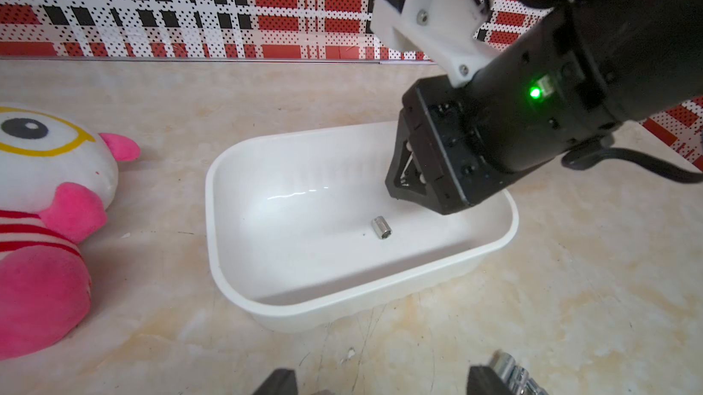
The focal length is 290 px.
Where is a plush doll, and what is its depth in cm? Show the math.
Pixel: (41, 169)
Edges: (52, 115), (52, 344)
Span in the image = 344 - 115 = 229 px
Real span ≈ 15.6 cm
Depth = focal length * real span / span in the image = 290 * 15.6 / 229 = 19.8 cm
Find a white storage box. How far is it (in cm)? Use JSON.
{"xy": [303, 265], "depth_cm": 25.9}
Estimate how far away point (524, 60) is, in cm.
13.0
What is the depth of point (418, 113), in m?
0.164
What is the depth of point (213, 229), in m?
0.194
